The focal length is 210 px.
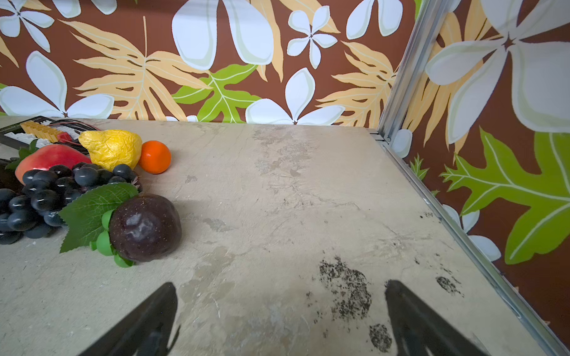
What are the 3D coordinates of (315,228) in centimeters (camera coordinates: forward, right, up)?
(25.7, 3.7, -5.6)

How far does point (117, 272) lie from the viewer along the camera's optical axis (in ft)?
0.644

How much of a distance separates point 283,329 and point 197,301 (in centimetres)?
7.8

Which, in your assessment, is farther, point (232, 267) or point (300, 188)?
point (300, 188)

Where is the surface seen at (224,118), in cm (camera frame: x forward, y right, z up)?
(47.9, -14.0, 12.8)

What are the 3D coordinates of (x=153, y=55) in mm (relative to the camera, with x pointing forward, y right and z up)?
(392, -253, 220)

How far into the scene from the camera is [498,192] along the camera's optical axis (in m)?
0.294

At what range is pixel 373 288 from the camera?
8.22 inches

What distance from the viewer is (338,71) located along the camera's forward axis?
443 millimetres

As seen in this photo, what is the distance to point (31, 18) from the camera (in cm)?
34.3

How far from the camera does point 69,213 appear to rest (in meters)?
0.177

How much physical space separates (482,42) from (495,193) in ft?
0.679

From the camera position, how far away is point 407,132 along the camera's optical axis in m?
0.477

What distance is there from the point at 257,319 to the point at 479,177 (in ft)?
1.175

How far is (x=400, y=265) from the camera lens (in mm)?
230

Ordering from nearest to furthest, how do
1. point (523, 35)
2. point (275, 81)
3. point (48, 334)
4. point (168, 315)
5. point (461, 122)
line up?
1. point (168, 315)
2. point (48, 334)
3. point (523, 35)
4. point (461, 122)
5. point (275, 81)

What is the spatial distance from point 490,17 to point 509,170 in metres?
0.207

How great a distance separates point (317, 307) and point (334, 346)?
2.9cm

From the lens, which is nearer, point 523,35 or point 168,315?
point 168,315

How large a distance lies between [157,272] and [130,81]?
1.288 feet

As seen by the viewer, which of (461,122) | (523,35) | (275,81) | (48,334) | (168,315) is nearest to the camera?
(168,315)

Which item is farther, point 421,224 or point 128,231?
point 421,224

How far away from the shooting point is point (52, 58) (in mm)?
379
